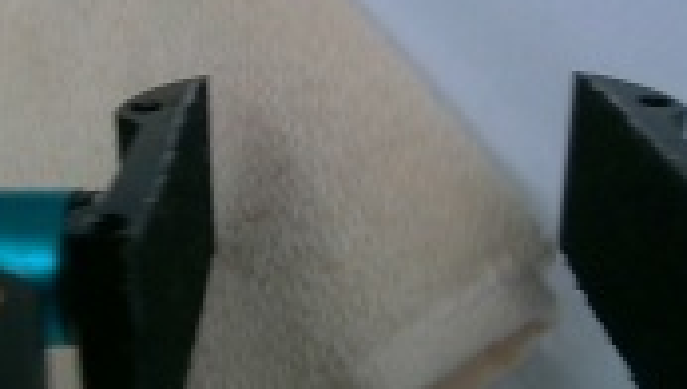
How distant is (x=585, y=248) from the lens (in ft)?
0.321

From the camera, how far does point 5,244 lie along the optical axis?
0.078 m

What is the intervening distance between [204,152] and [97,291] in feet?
0.114

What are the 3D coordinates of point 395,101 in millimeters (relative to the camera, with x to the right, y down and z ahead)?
(7, -14, 125)

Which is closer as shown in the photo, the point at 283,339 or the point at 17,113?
the point at 283,339

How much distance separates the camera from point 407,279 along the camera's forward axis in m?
0.111

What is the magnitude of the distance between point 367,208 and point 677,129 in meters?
0.045

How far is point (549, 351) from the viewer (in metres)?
0.111

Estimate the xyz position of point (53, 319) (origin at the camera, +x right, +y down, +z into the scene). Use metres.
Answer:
(-0.025, 0.011, 0.075)

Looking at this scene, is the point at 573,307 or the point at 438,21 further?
the point at 438,21

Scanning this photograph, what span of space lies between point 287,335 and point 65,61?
67mm

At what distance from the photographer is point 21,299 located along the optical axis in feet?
0.220

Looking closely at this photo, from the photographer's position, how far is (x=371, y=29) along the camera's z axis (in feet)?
0.436

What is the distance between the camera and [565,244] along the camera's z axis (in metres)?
0.106

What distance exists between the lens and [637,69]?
13.3cm

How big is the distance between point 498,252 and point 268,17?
2.17 inches

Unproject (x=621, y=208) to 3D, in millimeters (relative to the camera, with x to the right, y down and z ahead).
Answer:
(28, 1, 90)

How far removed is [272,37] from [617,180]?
64 millimetres

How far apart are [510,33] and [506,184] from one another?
0.113ft

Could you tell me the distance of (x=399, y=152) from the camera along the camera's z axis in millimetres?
124

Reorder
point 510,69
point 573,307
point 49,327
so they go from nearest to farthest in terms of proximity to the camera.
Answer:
point 49,327
point 573,307
point 510,69

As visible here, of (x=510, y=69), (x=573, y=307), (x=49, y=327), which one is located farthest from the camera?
(x=510, y=69)
